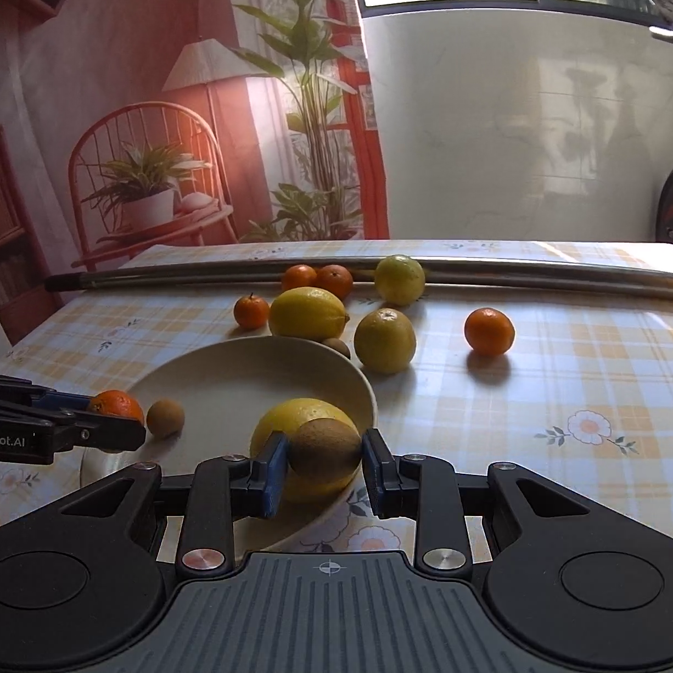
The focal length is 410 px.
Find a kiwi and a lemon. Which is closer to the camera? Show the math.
Kiwi: at (323, 448), depth ~ 13.3 cm
Lemon: at (305, 312), depth ~ 31.7 cm
Comparison: 13.3 < 31.7
Closer: kiwi
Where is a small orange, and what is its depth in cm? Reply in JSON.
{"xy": [488, 329], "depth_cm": 28.8}
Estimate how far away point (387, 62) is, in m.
1.163
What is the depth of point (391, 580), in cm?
5.3
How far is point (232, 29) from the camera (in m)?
0.829
